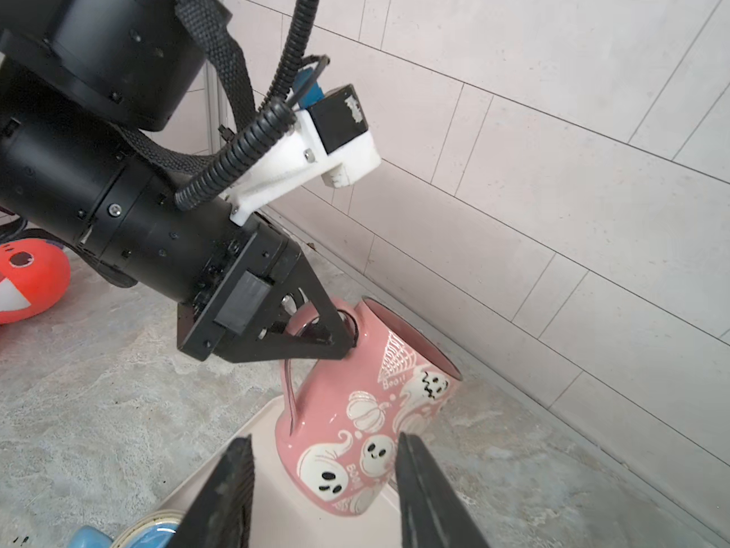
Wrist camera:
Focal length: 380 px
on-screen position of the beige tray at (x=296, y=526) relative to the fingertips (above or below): below
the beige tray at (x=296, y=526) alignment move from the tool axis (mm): left: 33, down: 333
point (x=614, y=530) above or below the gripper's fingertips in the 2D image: below
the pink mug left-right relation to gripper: right
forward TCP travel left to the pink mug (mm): 87
